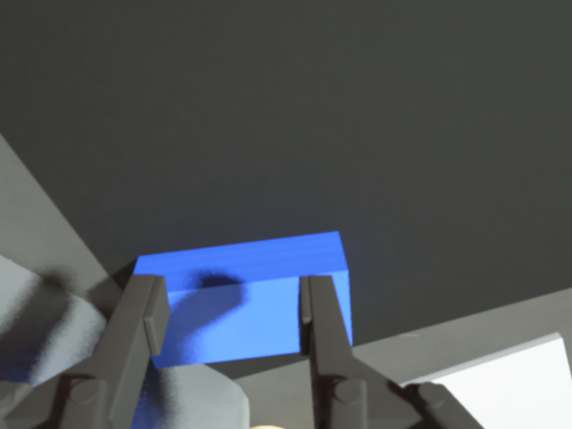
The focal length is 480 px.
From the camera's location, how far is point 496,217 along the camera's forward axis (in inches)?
6.32

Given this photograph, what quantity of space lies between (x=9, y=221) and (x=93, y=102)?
2.08 inches

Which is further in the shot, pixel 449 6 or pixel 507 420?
pixel 507 420

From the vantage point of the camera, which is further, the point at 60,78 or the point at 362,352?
the point at 362,352

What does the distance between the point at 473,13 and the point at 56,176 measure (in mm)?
125

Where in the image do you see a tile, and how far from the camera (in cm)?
[517, 391], 21.2 cm

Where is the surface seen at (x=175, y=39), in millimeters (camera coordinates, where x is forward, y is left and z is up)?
(123, 28, 45)

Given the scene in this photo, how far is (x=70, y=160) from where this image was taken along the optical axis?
0.140 metres

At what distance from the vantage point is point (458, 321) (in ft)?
0.621

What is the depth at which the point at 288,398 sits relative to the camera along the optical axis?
211mm

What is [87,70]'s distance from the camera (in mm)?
126

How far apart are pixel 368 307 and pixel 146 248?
0.084 meters

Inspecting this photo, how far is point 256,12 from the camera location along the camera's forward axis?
120 millimetres

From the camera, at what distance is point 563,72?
0.438ft

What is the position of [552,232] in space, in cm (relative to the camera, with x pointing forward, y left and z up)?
(16.5, -9.2, -0.6)

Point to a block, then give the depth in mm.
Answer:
[241, 296], 147 mm

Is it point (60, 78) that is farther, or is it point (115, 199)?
point (115, 199)

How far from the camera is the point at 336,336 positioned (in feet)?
0.328

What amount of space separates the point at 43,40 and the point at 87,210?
52 millimetres
